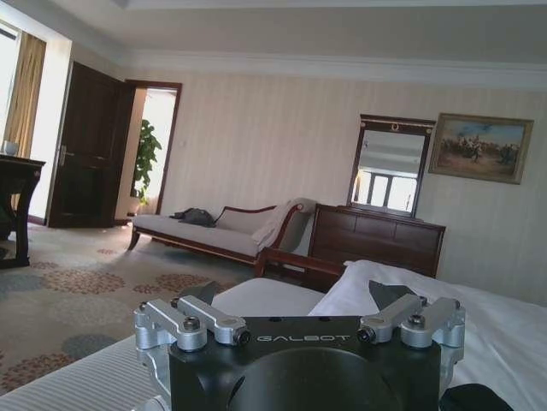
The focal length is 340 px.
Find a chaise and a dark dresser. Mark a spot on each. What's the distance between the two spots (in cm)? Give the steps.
Chaise: at (244, 240), depth ≈ 333.3 cm
Dark dresser: at (346, 233), depth ≈ 320.6 cm
Offset across the image ≈ 98.7 cm
Depth offset = 333.3 − 320.6 = 12.7 cm
Straight-line distance = √(offset across the image² + depth offset²) = √(98.7² + 12.7²) = 99.5 cm
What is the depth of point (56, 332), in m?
1.685
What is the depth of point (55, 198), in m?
4.027
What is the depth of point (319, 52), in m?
3.646
